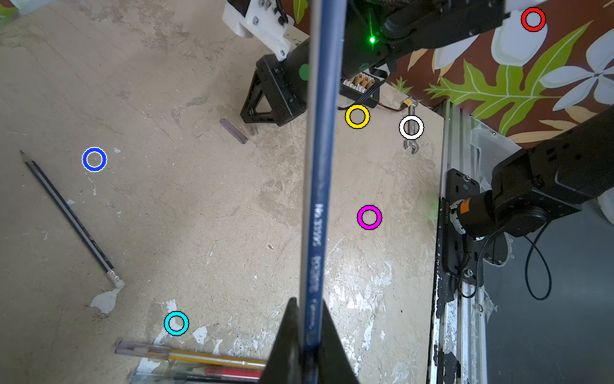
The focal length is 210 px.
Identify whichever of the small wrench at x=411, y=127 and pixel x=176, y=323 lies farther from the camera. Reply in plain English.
The small wrench at x=411, y=127 is the farther one.
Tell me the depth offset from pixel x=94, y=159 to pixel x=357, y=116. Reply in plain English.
Approximately 0.164 metres.
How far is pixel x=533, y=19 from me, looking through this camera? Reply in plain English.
It's about 0.378 metres away.
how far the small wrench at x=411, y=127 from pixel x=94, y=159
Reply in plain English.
Straight line: 0.525 metres.
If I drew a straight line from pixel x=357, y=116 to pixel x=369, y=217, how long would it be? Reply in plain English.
roughly 0.195 metres
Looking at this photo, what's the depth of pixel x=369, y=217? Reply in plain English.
Approximately 0.343 metres.
